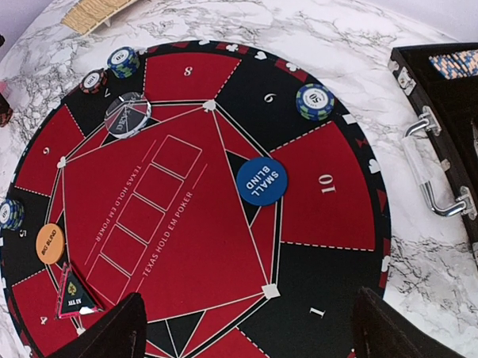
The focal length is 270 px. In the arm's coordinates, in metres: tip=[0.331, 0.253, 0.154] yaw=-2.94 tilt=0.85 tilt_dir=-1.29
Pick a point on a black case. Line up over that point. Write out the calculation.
Black case: at (453, 103)
Where the gripper would land: (264, 291)
Offset right in the picture: about 0.234 m
Offset up in the picture: about 0.180 m
Picture right, in the arm's axes = (cos(yaw), sin(yaw)) = (cos(-2.94), sin(-2.94)) = (-0.980, -0.200)
Picture up, in the arm's axes = (-sin(yaw), cos(yaw)) = (0.200, -0.980)
Move = offset right * picture right + offset up * picture up = 0.234 * (-0.980, -0.200) + 0.180 * (0.200, -0.980) = (-0.193, -0.223) m
Goal = tip + move = (0.331, 0.253) + (-0.193, -0.223) = (0.138, 0.030) m
Length of the move = sqrt((-0.193)^2 + (-0.223)^2) = 0.295 m
Lined up to begin with (within 0.02 m)? 0.295 >= 0.02, so no
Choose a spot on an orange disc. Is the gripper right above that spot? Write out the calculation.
Orange disc: at (50, 243)
Where the gripper would land: (264, 291)
Offset right in the picture: about -0.243 m
Offset up in the picture: about 0.033 m
Picture right, in the arm's axes = (cos(yaw), sin(yaw)) = (cos(-2.94), sin(-2.94)) = (-0.980, -0.200)
Picture up, in the arm's axes = (-sin(yaw), cos(yaw)) = (0.200, -0.980)
Move = offset right * picture right + offset up * picture up = -0.243 * (-0.980, -0.200) + 0.033 * (0.200, -0.980) = (0.245, 0.016) m
Goal = tip + move = (0.331, 0.253) + (0.245, 0.016) = (0.576, 0.269) m
Length of the move = sqrt(0.245^2 + 0.016^2) = 0.246 m
Lined up (within 0.02 m)? 0.246 >= 0.02, so no
